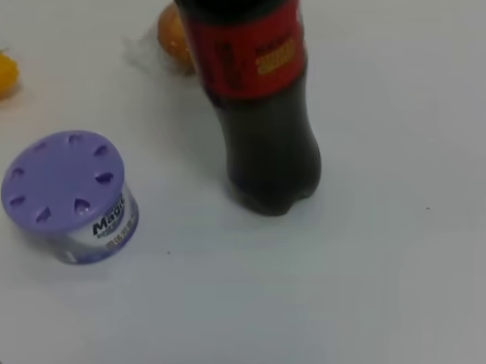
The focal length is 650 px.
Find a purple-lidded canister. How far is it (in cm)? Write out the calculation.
Location: (65, 194)
Endpoints: (47, 136), (89, 262)
Apparent span = √((89 − 47)² + (262 − 136)²) = 133 px
Physical span ≈ 8.9 cm
Depth = focal length × physical span / apparent span = 650 × 8.9 / 133 = 43.5 cm
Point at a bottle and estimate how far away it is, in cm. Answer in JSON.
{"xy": [240, 10], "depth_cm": 29.8}
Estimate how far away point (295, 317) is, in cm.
40.8
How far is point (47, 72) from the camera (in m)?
0.57
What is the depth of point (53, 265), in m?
0.45
